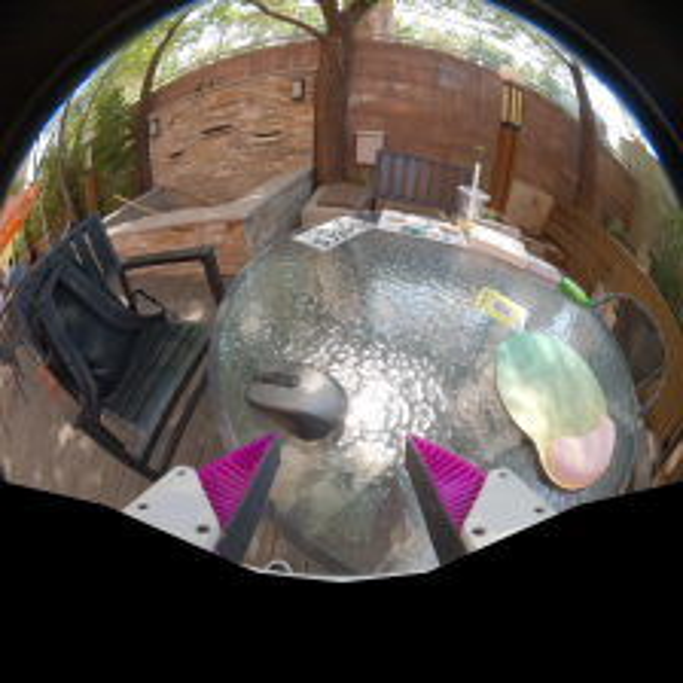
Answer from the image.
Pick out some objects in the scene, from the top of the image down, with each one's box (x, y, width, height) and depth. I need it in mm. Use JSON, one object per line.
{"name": "wooden bench", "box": [363, 149, 110, 67], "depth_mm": 1097}
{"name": "clear plastic cup", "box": [457, 186, 34, 34], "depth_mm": 551}
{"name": "yellow rectangular object", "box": [476, 287, 51, 45], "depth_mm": 380}
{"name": "gray computer mouse", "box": [247, 363, 101, 76], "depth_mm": 212}

